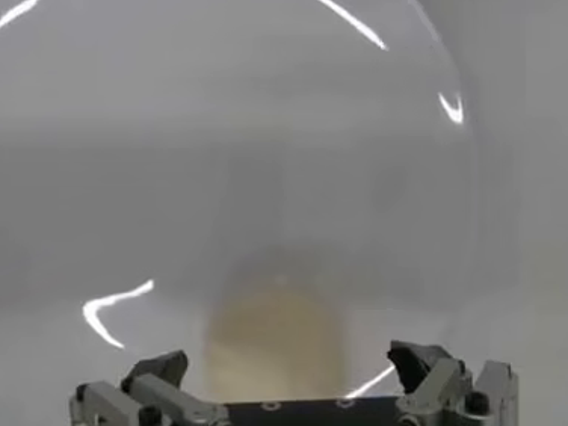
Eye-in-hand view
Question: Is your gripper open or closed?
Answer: My gripper is open, with its two fingers spread well apart.

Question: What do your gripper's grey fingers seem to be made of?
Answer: They seem to be made of metal, or of plastic with a metallic look.

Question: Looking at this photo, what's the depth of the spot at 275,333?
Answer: 28 centimeters

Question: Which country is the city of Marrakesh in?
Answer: Marrakesh is in Morocco.

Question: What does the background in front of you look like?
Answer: It is a plain, smooth grey area with a few bright, glossy reflections.

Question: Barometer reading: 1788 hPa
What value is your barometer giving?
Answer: My barometer is giving 1788 hPa.

